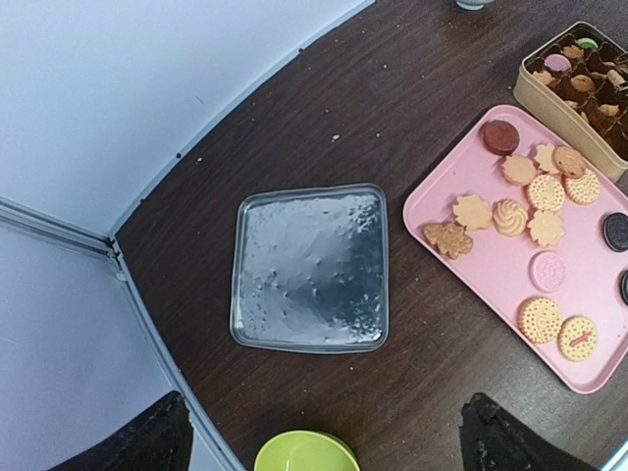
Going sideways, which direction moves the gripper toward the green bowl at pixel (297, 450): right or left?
Left

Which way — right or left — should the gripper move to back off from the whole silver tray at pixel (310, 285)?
Right

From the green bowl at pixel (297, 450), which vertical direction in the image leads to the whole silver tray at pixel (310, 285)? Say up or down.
Up

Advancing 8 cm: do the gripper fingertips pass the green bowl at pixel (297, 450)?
No

